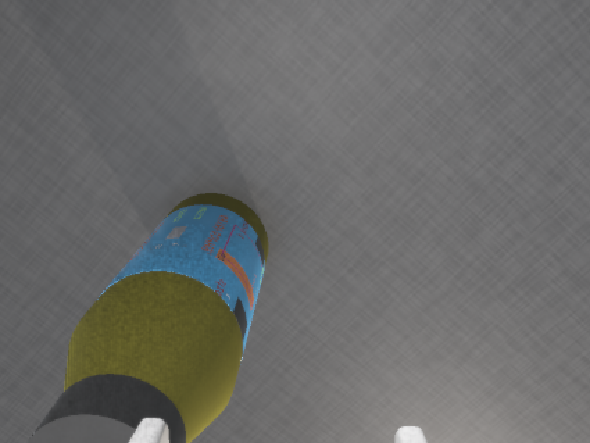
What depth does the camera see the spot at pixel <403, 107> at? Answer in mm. Approximately 208 mm.
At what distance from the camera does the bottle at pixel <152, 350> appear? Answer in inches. Estimated at 5.1 in.
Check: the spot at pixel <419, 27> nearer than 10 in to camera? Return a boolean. True
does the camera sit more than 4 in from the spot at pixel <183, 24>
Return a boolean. True
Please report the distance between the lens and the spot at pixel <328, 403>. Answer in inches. Close to 9.9 in.
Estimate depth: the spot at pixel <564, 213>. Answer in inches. Estimated at 8.6 in.
